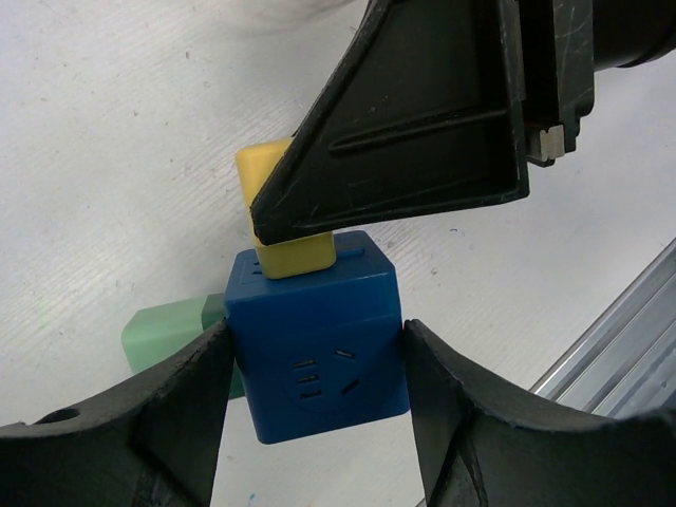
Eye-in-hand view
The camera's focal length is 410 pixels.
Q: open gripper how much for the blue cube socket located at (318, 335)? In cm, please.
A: 5.5
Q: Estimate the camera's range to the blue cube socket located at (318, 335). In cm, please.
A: 13.5
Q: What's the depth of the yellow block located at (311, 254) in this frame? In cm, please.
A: 13.8
